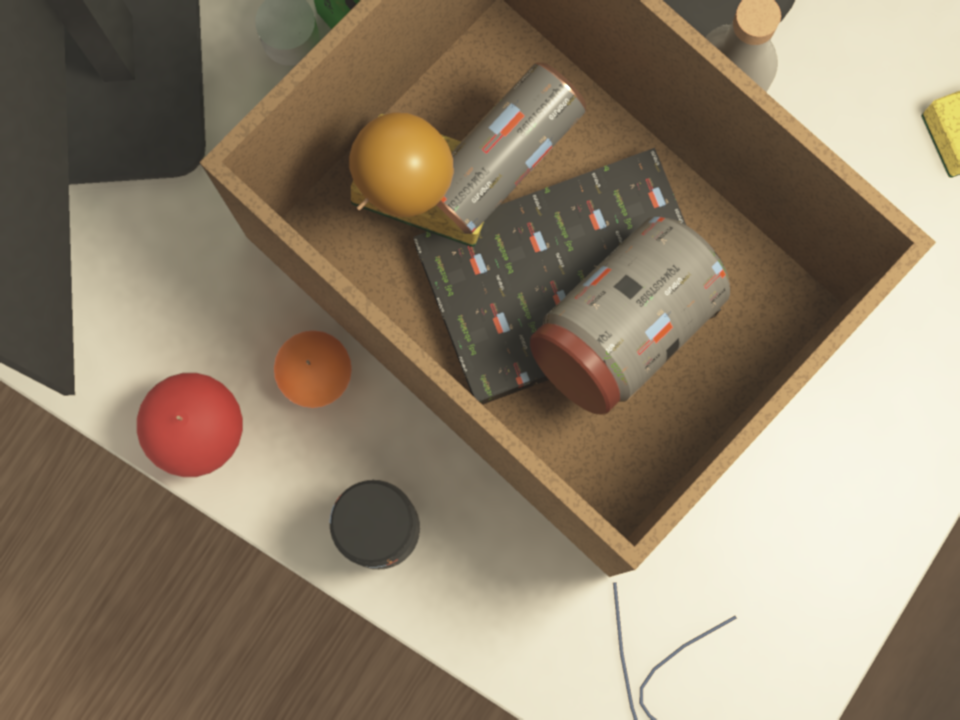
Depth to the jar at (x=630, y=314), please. Approx. 3.8ft.
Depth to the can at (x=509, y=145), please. Approx. 3.9ft.
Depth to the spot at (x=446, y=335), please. Approx. 4.2ft.
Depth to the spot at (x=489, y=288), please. Approx. 4.1ft.
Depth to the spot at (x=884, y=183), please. Approx. 4.3ft.
